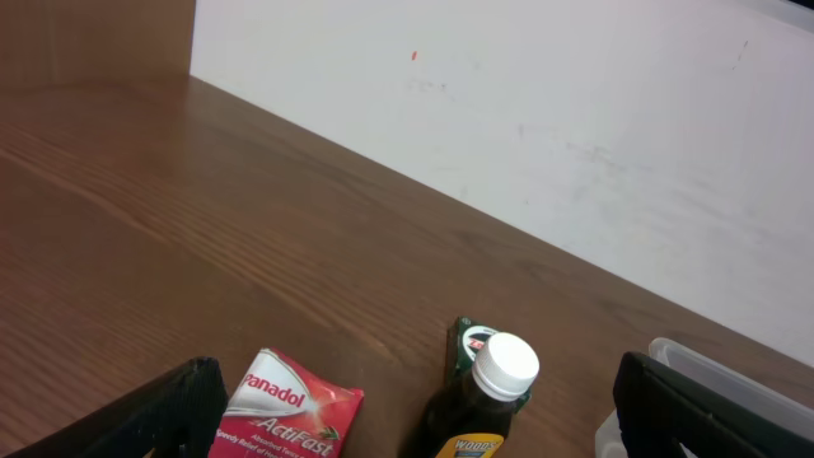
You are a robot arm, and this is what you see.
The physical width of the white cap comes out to 1.1 in.
